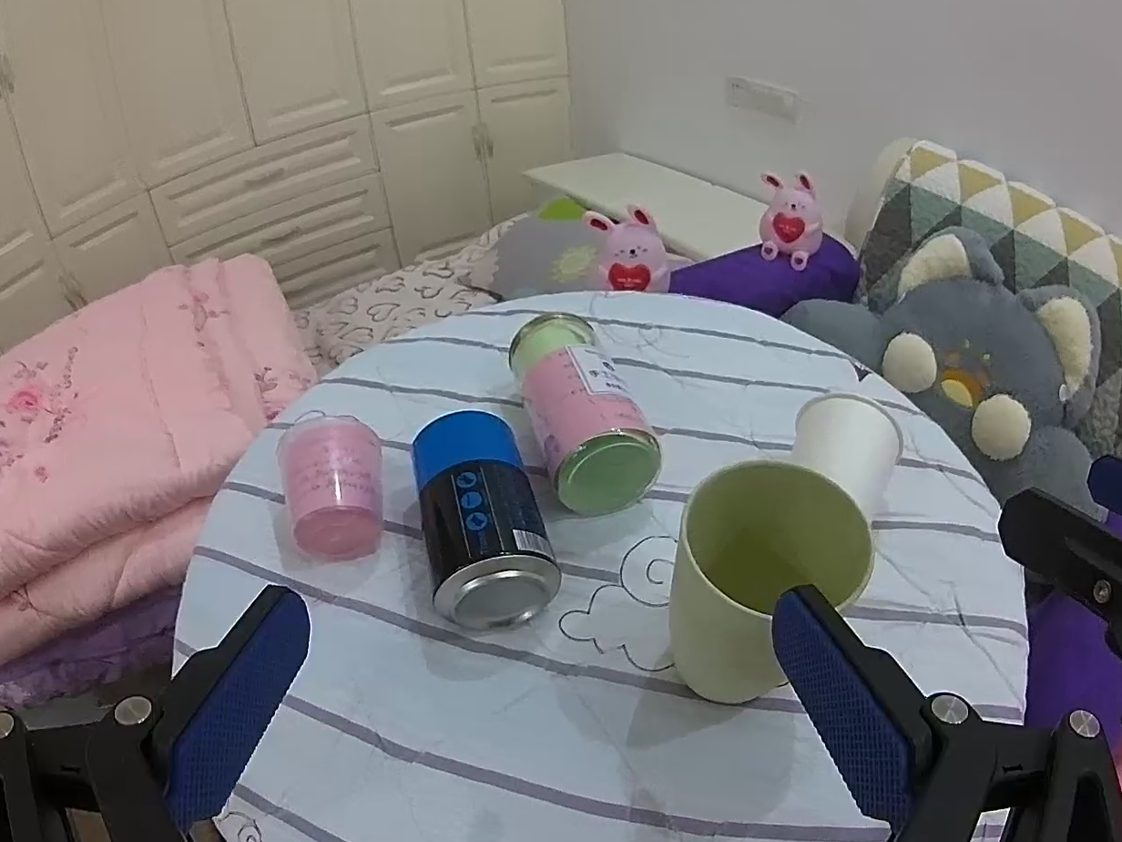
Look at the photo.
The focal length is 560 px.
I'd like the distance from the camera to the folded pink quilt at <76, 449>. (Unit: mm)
672 mm
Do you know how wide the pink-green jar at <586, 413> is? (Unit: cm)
6.1 cm
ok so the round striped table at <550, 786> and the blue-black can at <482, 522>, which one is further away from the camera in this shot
The blue-black can
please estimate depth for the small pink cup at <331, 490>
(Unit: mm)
301 mm
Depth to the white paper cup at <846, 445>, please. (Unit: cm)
27.9 cm
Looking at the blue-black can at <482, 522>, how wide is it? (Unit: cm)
6.2 cm
